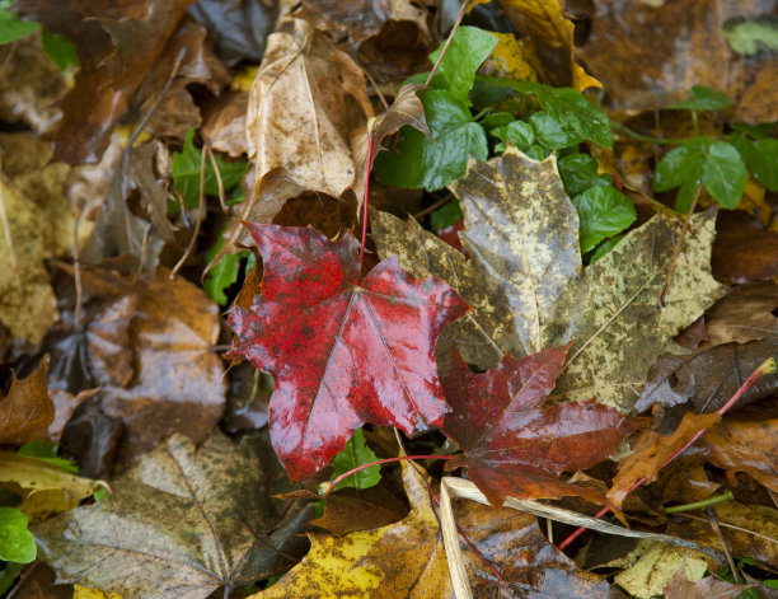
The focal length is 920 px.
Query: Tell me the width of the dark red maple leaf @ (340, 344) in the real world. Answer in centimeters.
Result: 8.2cm
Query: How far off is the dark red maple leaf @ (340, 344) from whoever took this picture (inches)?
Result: 14.2in
